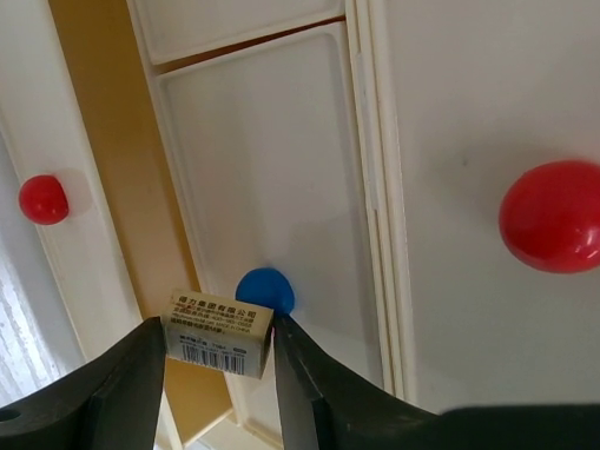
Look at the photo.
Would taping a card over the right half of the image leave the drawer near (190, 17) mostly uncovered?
yes

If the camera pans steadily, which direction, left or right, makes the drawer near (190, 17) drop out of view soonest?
right

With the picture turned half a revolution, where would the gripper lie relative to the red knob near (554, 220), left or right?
right

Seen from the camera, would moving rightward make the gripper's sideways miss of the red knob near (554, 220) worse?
no

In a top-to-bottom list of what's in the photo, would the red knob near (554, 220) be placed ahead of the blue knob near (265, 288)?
yes

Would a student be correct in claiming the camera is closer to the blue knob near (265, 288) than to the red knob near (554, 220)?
no

